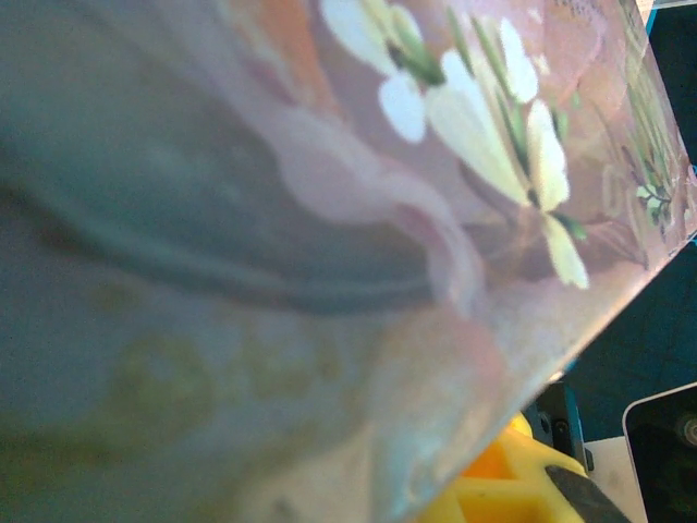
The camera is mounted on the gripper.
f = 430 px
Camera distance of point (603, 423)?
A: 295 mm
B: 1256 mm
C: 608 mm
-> C
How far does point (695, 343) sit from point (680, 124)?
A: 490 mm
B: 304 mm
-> B
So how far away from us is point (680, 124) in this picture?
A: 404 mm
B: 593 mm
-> B
